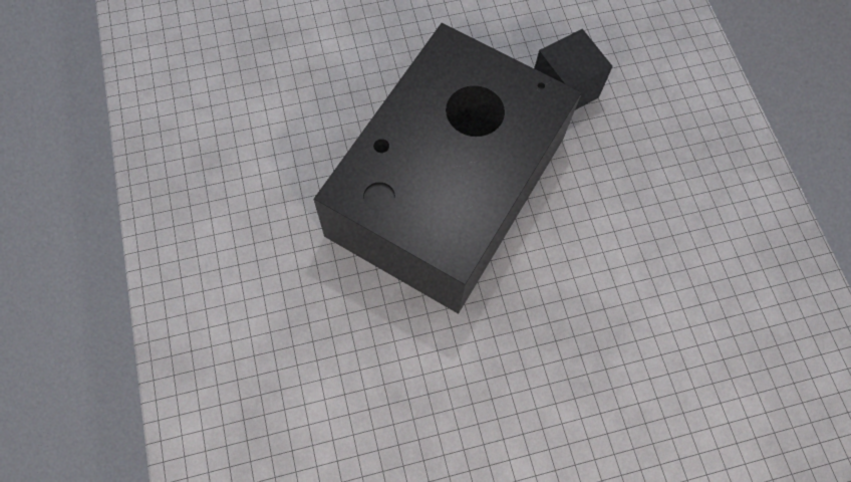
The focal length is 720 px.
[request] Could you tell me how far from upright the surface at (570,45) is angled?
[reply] 90 deg
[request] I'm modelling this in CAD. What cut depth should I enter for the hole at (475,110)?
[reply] 5 cm
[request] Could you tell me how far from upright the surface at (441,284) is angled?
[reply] 0 deg
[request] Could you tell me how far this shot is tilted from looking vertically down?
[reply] 22 deg
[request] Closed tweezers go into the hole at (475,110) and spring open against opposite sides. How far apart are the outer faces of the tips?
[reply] 5 cm
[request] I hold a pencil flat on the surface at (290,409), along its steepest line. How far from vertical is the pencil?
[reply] 90 deg
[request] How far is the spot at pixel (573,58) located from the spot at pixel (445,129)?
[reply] 15 cm
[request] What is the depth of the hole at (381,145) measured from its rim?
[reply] 2 cm
